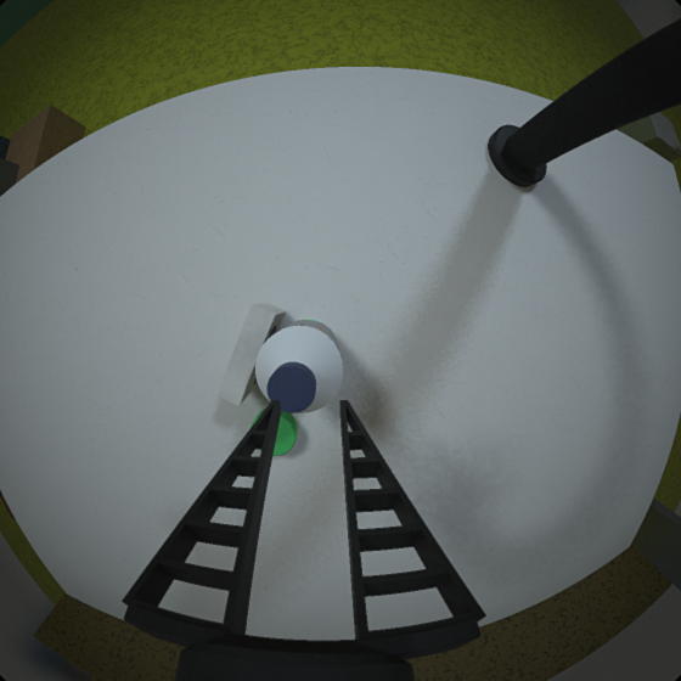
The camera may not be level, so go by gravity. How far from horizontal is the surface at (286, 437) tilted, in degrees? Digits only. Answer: 0
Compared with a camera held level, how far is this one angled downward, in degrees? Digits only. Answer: 82
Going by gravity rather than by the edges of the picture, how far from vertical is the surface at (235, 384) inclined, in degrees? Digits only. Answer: 90
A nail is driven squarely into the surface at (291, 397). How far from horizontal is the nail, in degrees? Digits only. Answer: 90
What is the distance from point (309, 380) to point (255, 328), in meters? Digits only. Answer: 0.10
